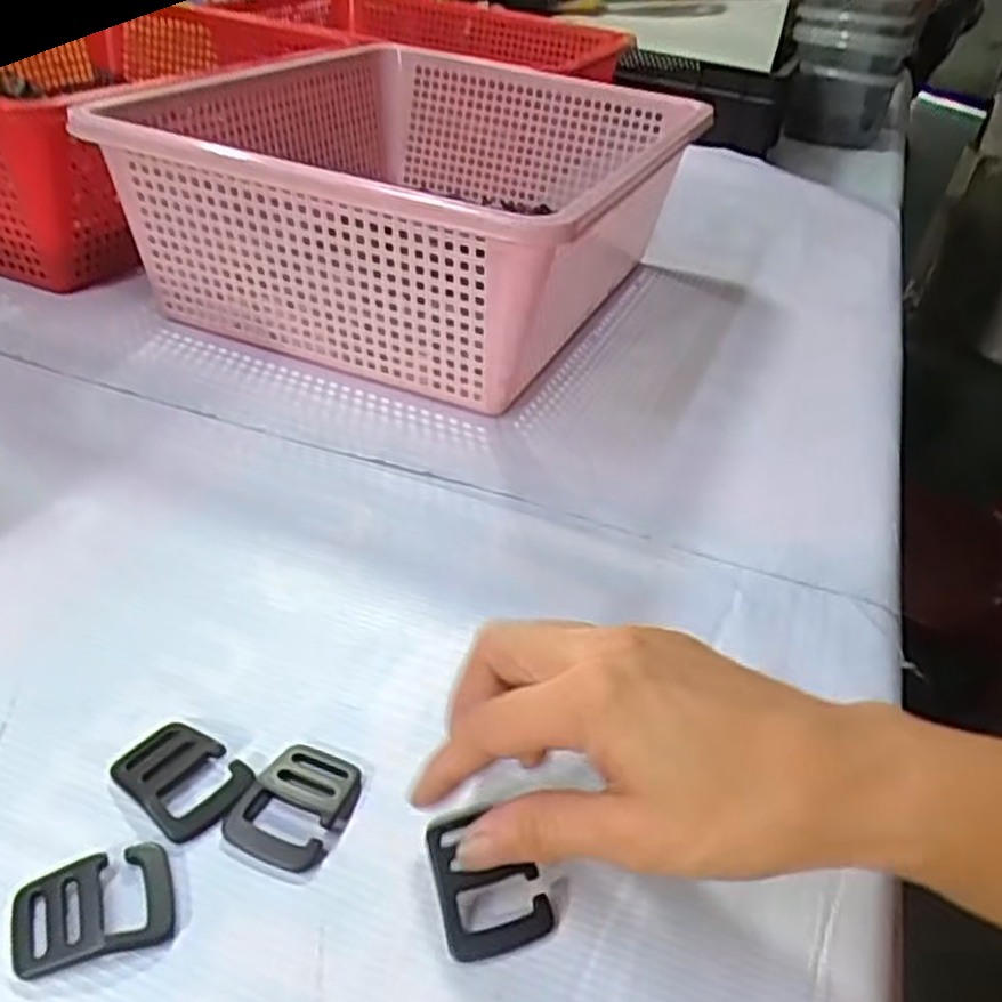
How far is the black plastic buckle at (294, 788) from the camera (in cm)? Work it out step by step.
Edge pixels: (330, 754), (258, 861)
True span ≈ 4.3 cm
Span in the image = √((330 - 258)² + (861 - 754)²) = 129 px
Focal length ≈ 880 px
Depth = focal length × true span / span in the image = 880 × 4.3 / 129 = 29.3 cm
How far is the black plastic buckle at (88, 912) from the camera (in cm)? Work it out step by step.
Edge pixels: (10, 931), (173, 887)
True span ≈ 5.0 cm
Span in the image = √((173 - 10)² + (931 - 887)²) = 169 px
Depth = focal length × true span / span in the image = 880 × 5.0 / 169 = 26.0 cm
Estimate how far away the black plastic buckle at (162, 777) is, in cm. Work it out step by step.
Edge pixels: (145, 738), (221, 818)
True span ≈ 3.7 cm
Span in the image = √((221 - 145)² + (818 - 738)²) = 110 px
Depth = focal length × true span / span in the image = 880 × 3.7 / 110 = 29.6 cm
